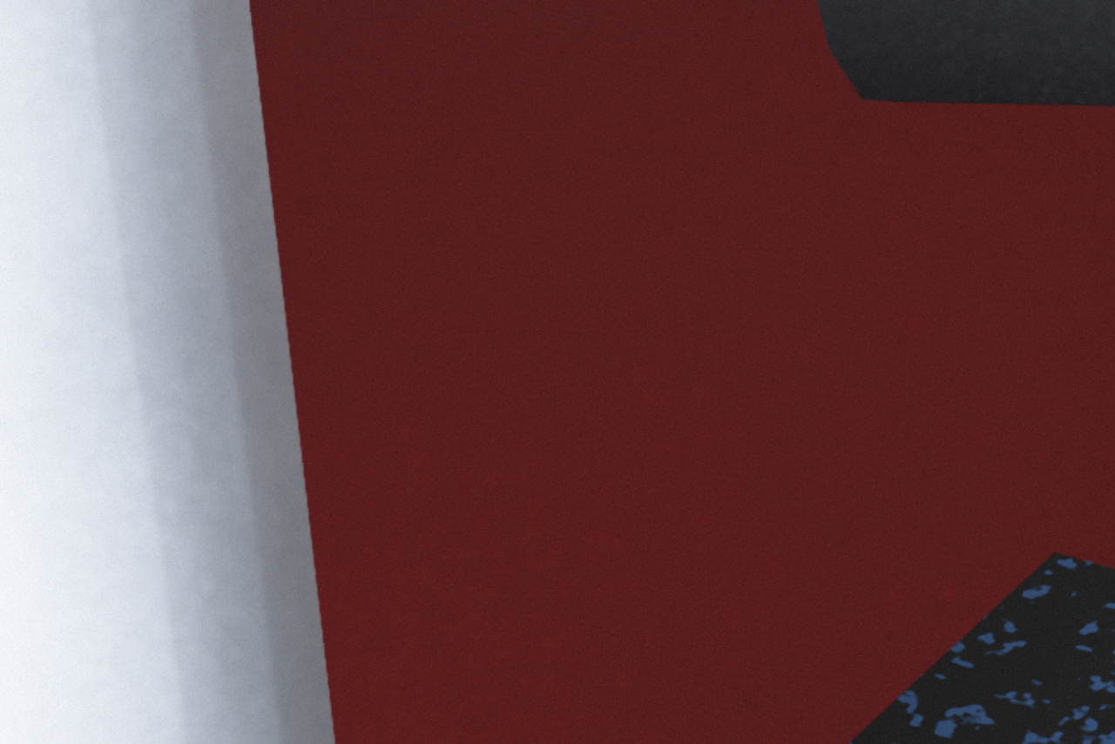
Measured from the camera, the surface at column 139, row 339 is 0.4 meters away.
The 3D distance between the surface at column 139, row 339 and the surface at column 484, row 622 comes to 1.8 meters.
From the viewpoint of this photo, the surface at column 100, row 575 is 0.4 meters away.
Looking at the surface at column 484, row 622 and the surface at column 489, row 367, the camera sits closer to the surface at column 484, row 622.
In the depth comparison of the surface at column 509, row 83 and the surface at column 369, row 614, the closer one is the surface at column 369, row 614.
